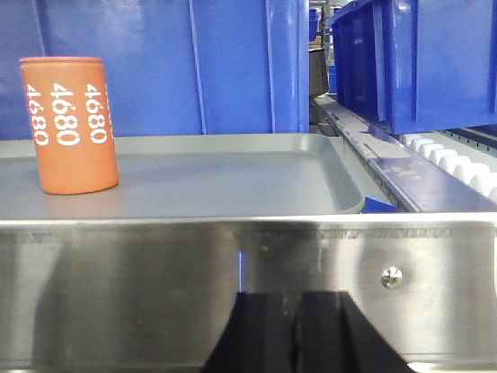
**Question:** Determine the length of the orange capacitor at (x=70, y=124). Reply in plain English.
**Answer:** It comes to about 8.3 centimetres.

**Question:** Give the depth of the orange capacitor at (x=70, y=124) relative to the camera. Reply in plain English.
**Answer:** The depth is 26.9 centimetres.

